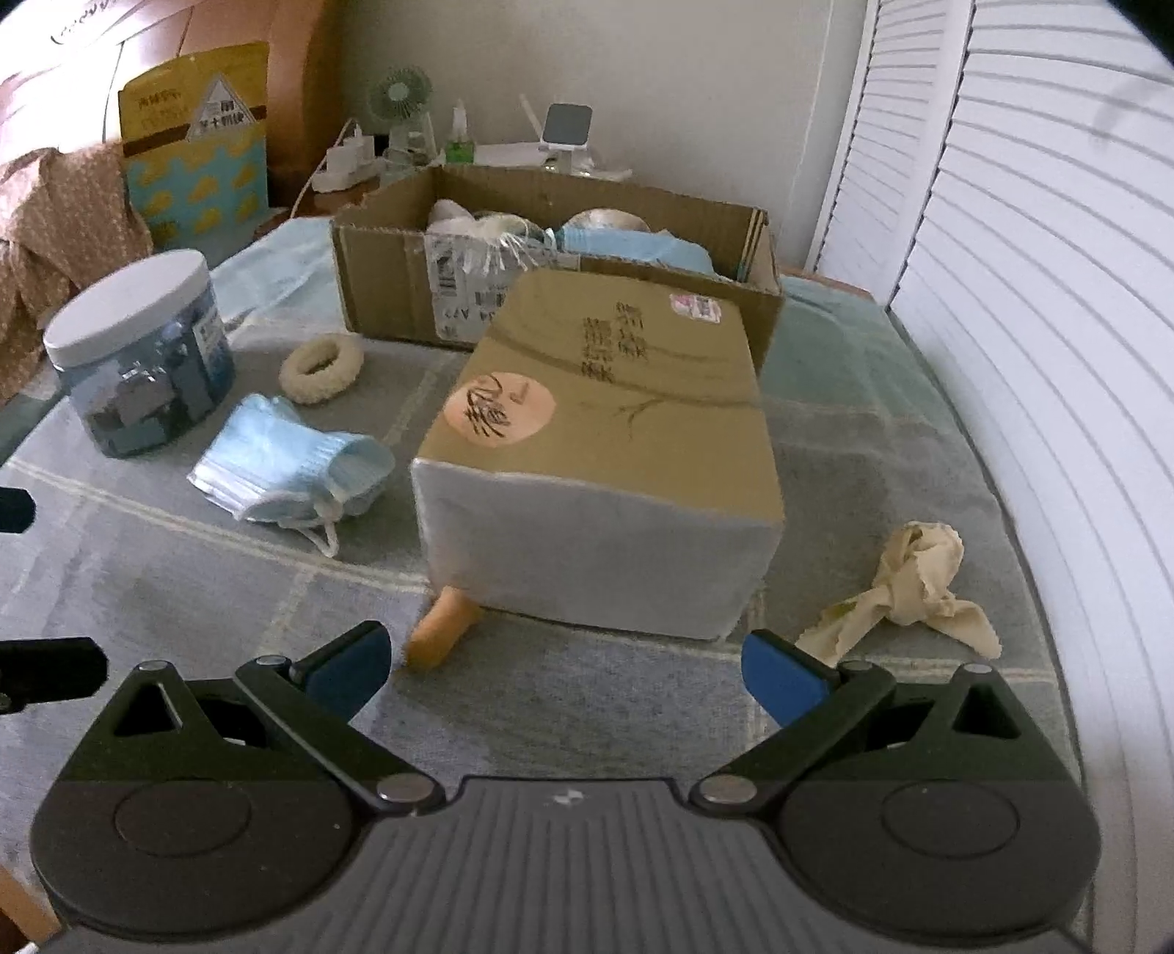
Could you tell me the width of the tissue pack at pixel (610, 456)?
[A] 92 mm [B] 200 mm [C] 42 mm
A

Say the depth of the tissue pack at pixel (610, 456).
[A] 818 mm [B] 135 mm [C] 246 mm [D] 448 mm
B

